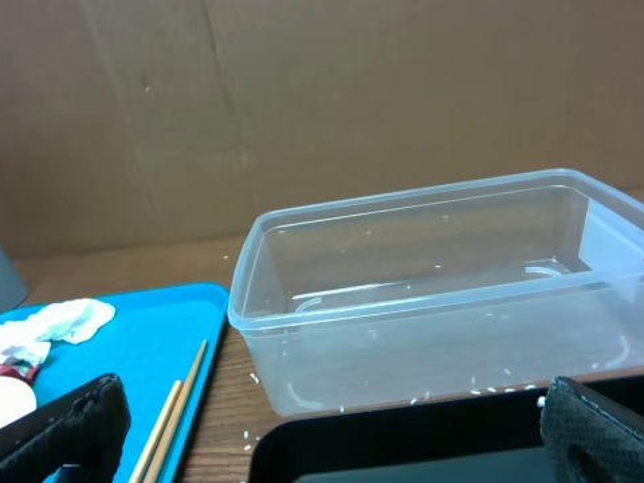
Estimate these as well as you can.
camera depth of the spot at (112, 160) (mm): 617
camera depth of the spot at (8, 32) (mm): 545
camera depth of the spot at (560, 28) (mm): 503
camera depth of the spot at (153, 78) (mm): 560
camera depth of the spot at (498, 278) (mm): 442
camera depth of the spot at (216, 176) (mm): 619
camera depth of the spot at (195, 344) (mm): 423
